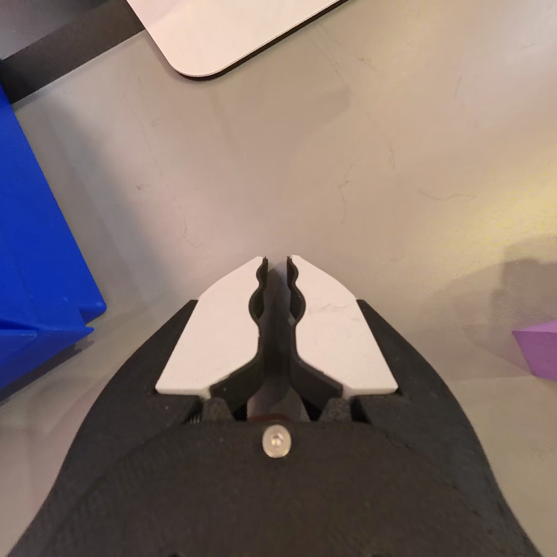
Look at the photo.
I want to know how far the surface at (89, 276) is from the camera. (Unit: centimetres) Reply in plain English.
Relative to the camera, the surface at (89, 276) sits at a depth of 15.0 centimeters.
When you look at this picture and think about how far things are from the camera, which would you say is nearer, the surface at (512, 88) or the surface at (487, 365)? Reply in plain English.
Checking the surface at (512, 88) against the surface at (487, 365), the one with less depth is the surface at (487, 365).
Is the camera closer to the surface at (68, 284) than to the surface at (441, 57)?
Yes.
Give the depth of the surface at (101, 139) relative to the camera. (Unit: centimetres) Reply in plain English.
The camera is separated from the surface at (101, 139) by 17.4 centimeters.
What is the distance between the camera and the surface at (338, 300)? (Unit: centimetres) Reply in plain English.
Along the camera's viewing axis, the surface at (338, 300) is 9.4 centimeters out.
